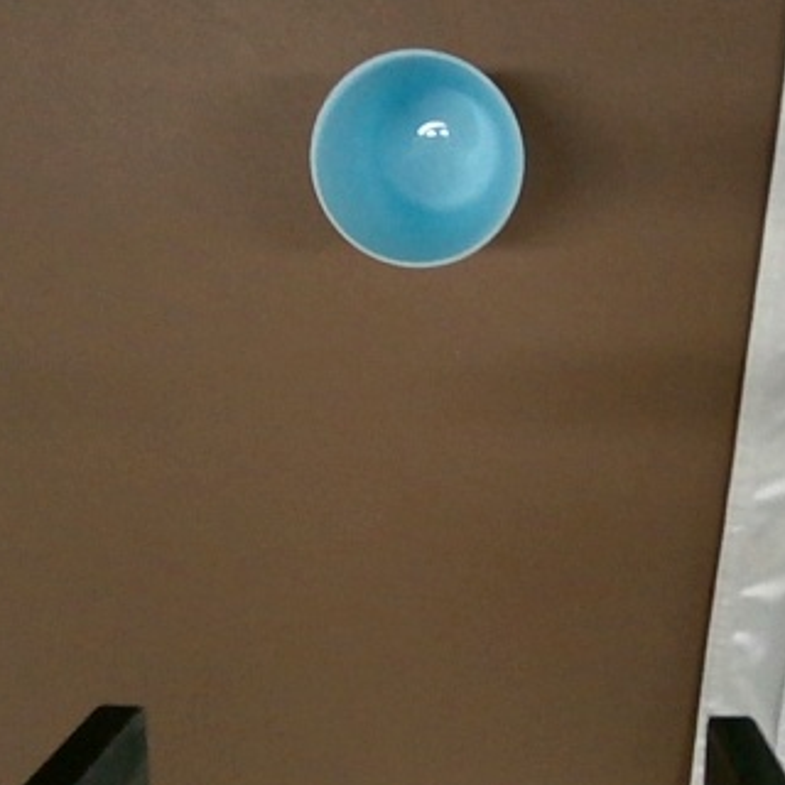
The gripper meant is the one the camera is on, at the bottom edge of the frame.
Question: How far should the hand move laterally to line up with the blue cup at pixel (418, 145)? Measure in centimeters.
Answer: 2.0 cm to the left

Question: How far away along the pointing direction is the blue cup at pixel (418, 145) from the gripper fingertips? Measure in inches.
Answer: 10.1 in

